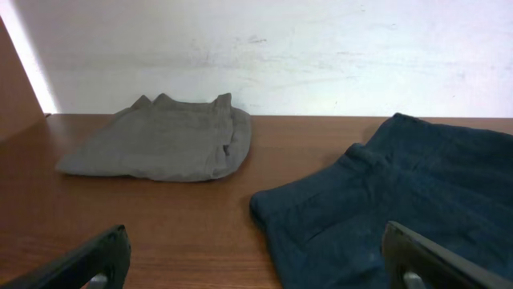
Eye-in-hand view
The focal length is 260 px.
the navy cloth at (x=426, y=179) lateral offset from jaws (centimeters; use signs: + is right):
26
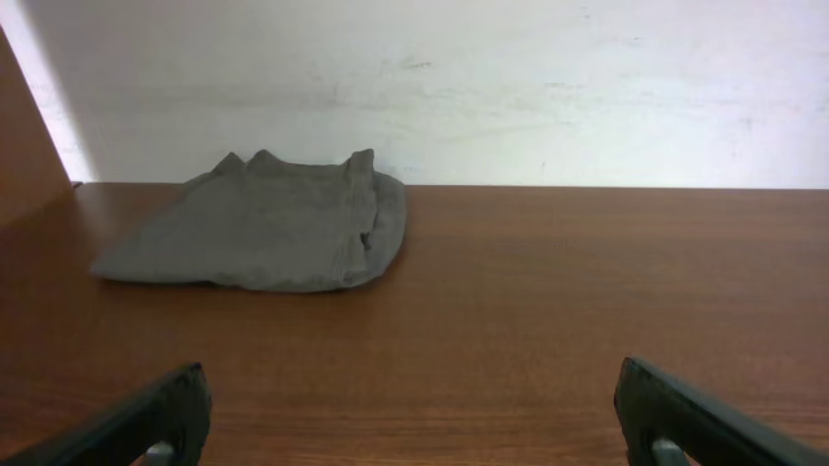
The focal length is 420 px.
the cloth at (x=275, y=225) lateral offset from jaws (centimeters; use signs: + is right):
-16
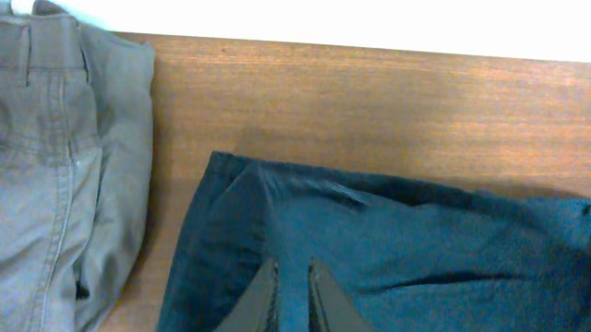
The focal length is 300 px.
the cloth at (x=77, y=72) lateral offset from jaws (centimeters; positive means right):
-17
